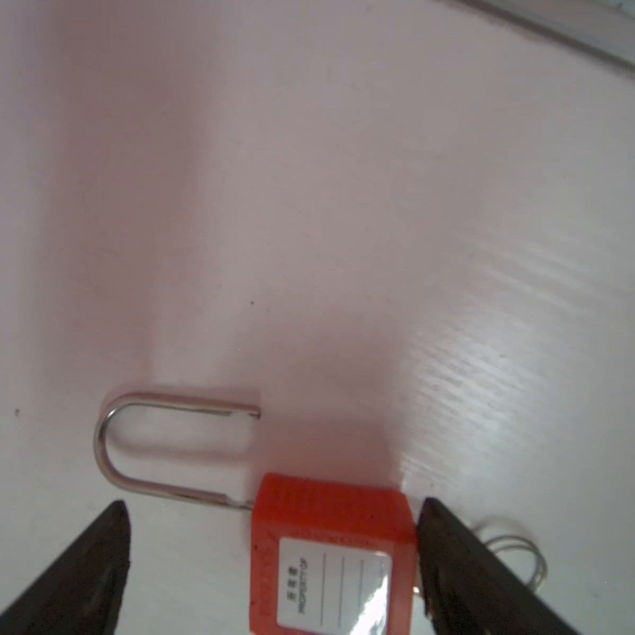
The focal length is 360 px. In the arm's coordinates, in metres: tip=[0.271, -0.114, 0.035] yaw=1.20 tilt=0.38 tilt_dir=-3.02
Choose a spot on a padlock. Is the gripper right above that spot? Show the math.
Padlock: at (336, 545)
Spot straight below the gripper: (269, 499)
Offset right in the image: about 0.019 m
Offset up in the image: about -0.008 m
Image right, in the arm's axes = (cos(yaw), sin(yaw)) = (cos(1.20), sin(1.20)) = (0.362, 0.932)
Image up, in the arm's axes = (-sin(yaw), cos(yaw)) = (-0.932, 0.362)
Move = offset right * image right + offset up * image up = 0.019 * (0.362, 0.932) + (-0.008) * (-0.932, 0.362) = (0.014, 0.015) m
New position = tip + move = (0.271, -0.114) + (0.014, 0.015) = (0.285, -0.099) m
Distance to move = sqrt(0.014^2 + 0.015^2) = 0.021 m
Lined up (within 0.02 m)? 0.021 >= 0.02, so no
